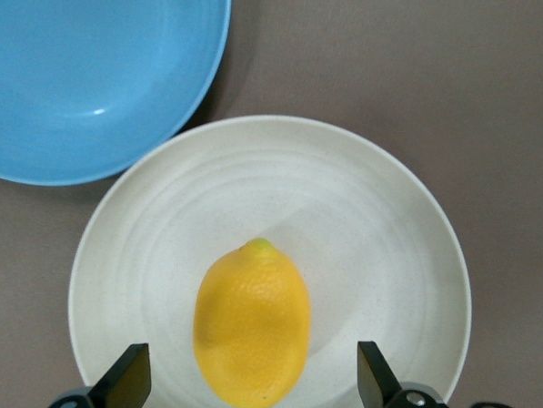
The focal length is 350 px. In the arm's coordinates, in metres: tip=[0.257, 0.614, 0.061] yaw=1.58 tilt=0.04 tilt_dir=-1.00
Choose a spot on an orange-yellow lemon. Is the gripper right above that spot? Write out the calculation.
Orange-yellow lemon: at (254, 322)
Spot straight below the gripper: (254, 347)
Gap right in the image ≈ 0.000 m
Gap up in the image ≈ 0.011 m
Image right, in the arm's axes = (cos(yaw), sin(yaw)) = (cos(1.58), sin(1.58)) = (-0.009, 1.000)
Image up, in the arm's axes = (-sin(yaw), cos(yaw)) = (-1.000, -0.009)
Move = gap right × image right + gap up × image up = 0.000 × (-0.009, 1.000) + 0.011 × (-1.000, -0.009) = (-0.011, 0.000) m
New position = tip + move = (0.257, 0.614) + (-0.011, 0.000) = (0.246, 0.614) m
Length of the move = √((-0.011)² + 0.000²) = 0.011 m
Lined up (within 0.02 m)? 0.011 < 0.02, so yes
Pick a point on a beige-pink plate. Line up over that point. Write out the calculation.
Beige-pink plate: at (384, 238)
Spot straight below the gripper: (254, 347)
Gap right in the image ≈ 0.071 m
Gap up in the image ≈ 0.042 m
Image right, in the arm's axes = (cos(yaw), sin(yaw)) = (cos(1.58), sin(1.58)) = (-0.009, 1.000)
Image up, in the arm's axes = (-sin(yaw), cos(yaw)) = (-1.000, -0.009)
Move = gap right × image right + gap up × image up = 0.071 × (-0.009, 1.000) + 0.042 × (-1.000, -0.009) = (-0.043, 0.071) m
New position = tip + move = (0.257, 0.614) + (-0.043, 0.071) = (0.214, 0.685) m
Length of the move = √((-0.043)² + 0.071²) = 0.083 m
Lined up to begin with (within 0.02 m)? 0.083 ≥ 0.02, so no
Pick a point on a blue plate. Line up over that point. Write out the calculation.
Blue plate: at (83, 83)
Spot straight below the gripper: (254, 347)
Gap right in the image ≈ -0.101 m
Gap up in the image ≈ 0.133 m
Image right, in the arm's axes = (cos(yaw), sin(yaw)) = (cos(1.58), sin(1.58)) = (-0.009, 1.000)
Image up, in the arm's axes = (-sin(yaw), cos(yaw)) = (-1.000, -0.009)
Move = gap right × image right + gap up × image up = -0.101 × (-0.009, 1.000) + 0.133 × (-1.000, -0.009) = (-0.132, -0.102) m
New position = tip + move = (0.257, 0.614) + (-0.132, -0.102) = (0.125, 0.512) m
Length of the move = √((-0.132)² + (-0.102)²) = 0.167 m
Lined up to begin with (within 0.02 m)? 0.167 ≥ 0.02, so no
